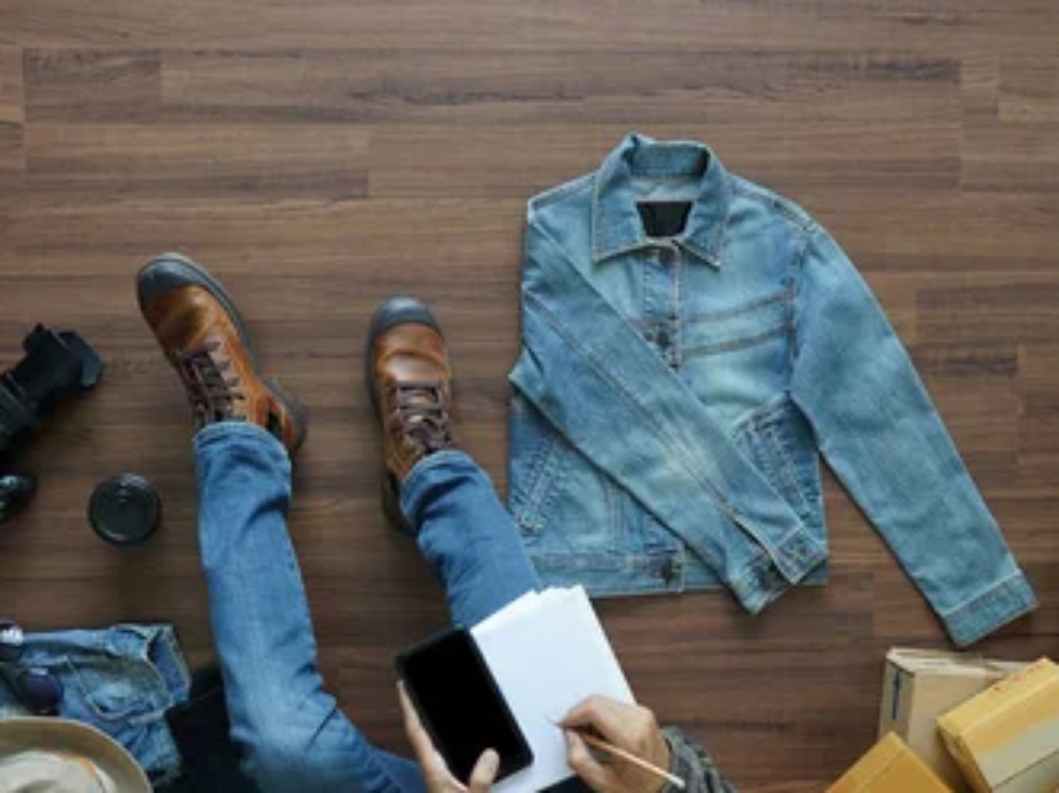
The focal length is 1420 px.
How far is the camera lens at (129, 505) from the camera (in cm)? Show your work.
Opposite edges: (87, 510), (162, 510)
True span ~ 10.3 cm
Apparent span = 162 - 87 = 75 px
Distance from the camera = focal length * true span / apparent span = 1420 * 10.3 / 75 = 195.0 cm
